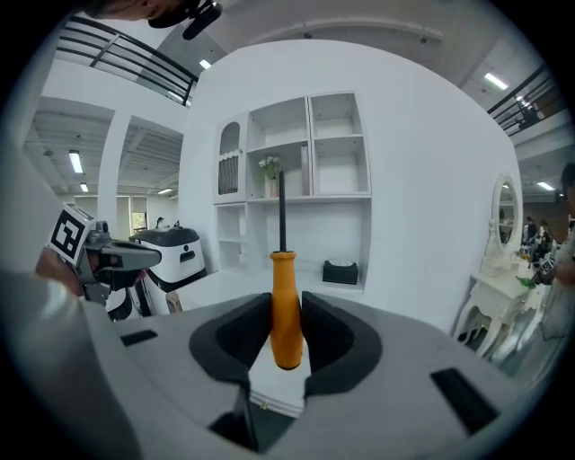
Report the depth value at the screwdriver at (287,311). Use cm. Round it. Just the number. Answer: 10
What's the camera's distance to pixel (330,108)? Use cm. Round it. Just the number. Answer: 67
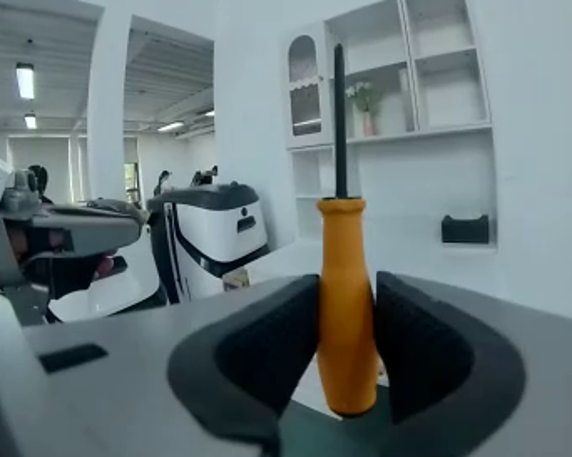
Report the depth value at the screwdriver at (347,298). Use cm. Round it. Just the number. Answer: 11
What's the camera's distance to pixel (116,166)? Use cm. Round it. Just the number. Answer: 153
